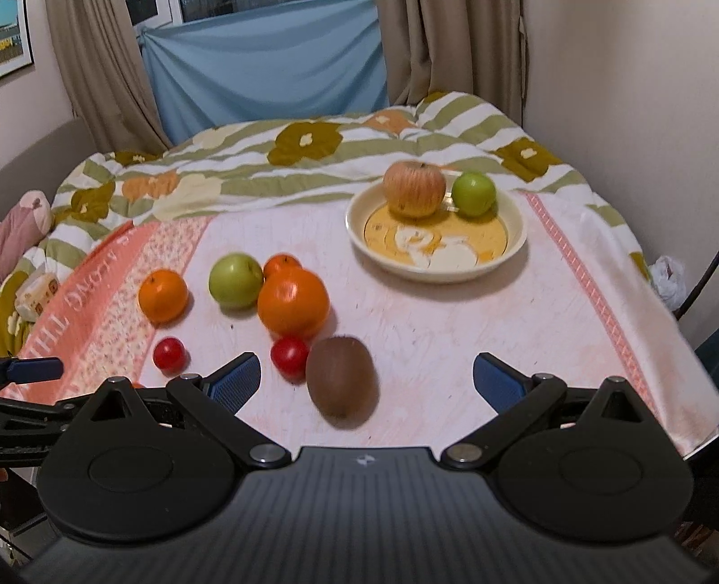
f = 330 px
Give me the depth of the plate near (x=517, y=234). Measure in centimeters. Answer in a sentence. From where the picture was taken, the plate near (x=517, y=234) is about 32cm away.
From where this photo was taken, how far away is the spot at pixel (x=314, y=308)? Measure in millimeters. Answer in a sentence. Measured from the camera, the spot at pixel (x=314, y=308) is 263mm away.
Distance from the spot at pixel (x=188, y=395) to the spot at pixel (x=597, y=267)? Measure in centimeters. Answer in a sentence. The segment joining the spot at pixel (x=597, y=267) and the spot at pixel (x=188, y=395) has a length of 39cm.
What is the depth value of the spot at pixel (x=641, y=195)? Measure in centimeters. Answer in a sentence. Looking through the camera, the spot at pixel (x=641, y=195) is about 71cm away.
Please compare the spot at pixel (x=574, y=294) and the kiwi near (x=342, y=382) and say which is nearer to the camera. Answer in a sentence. In the depth comparison of the spot at pixel (x=574, y=294) and the kiwi near (x=342, y=382), the closer one is the kiwi near (x=342, y=382).
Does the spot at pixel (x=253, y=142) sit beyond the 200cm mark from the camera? No
